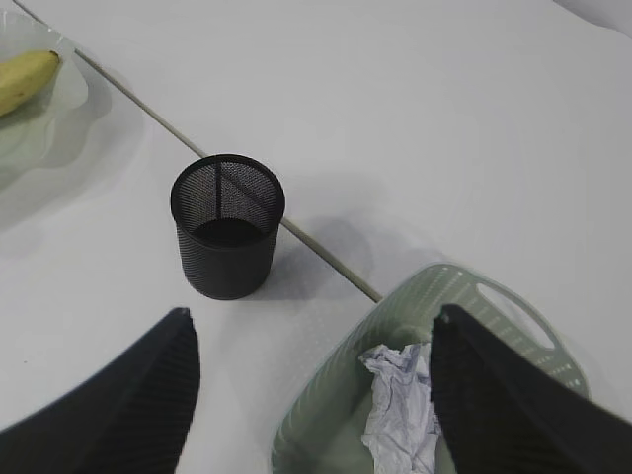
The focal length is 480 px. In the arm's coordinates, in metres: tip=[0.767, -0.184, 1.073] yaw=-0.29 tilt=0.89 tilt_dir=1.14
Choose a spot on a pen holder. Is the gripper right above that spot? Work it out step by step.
Pen holder: at (228, 227)
Where the gripper would land: (243, 411)
Error right in the picture ≈ -0.022 m
Error up in the picture ≈ 0.156 m
Picture right, in the arm's axes = (cos(yaw), sin(yaw)) = (cos(-0.29), sin(-0.29)) = (0.958, -0.286)
Picture up, in the arm's axes = (-sin(yaw), cos(yaw)) = (0.286, 0.958)
Move = error right × picture right + error up × picture up = -0.022 × (0.958, -0.286) + 0.156 × (0.286, 0.958) = (0.024, 0.156) m
New position = tip + move = (0.767, -0.184) + (0.024, 0.156) = (0.791, -0.028) m
Length of the move = √(0.024² + 0.156²) = 0.158 m
Lined up (within 0.02 m)? 0.158 ≥ 0.02, so no
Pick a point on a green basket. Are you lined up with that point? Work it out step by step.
Green basket: at (336, 396)
Where the gripper would land: (243, 411)
Error right in the picture ≈ 0.068 m
Error up in the picture ≈ 0.009 m
Picture right, in the arm's axes = (cos(yaw), sin(yaw)) = (cos(-0.29), sin(-0.29)) = (0.958, -0.286)
Picture up, in the arm's axes = (-sin(yaw), cos(yaw)) = (0.286, 0.958)
Move = error right × picture right + error up × picture up = 0.068 × (0.958, -0.286) + 0.009 × (0.286, 0.958) = (0.068, -0.011) m
New position = tip + move = (0.767, -0.184) + (0.068, -0.011) = (0.835, -0.195) m
Length of the move = √(0.068² + (-0.011)²) = 0.069 m
Lined up (within 0.02 m)? 0.069 ≥ 0.02, so no
